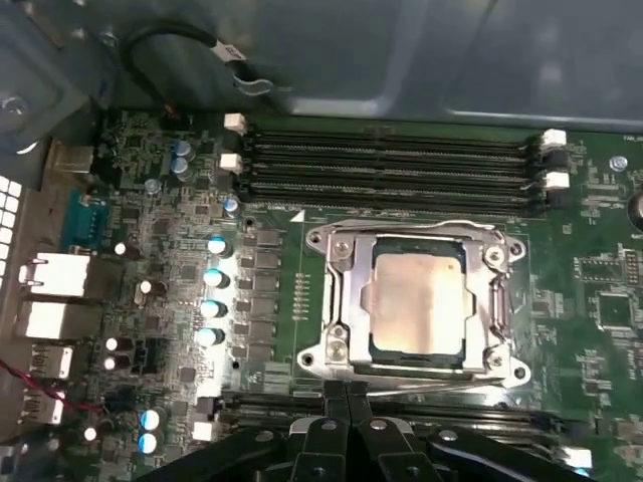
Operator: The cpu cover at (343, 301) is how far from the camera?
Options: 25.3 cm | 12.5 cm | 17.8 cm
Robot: 17.8 cm
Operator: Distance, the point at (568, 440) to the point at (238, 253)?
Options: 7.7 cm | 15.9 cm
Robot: 15.9 cm
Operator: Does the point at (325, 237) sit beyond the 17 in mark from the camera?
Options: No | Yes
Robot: No
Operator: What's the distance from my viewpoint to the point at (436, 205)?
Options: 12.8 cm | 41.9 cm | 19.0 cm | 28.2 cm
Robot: 19.0 cm
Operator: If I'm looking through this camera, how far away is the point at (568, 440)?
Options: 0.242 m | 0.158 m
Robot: 0.158 m
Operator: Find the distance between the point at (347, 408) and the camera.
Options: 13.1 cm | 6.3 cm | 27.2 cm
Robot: 13.1 cm
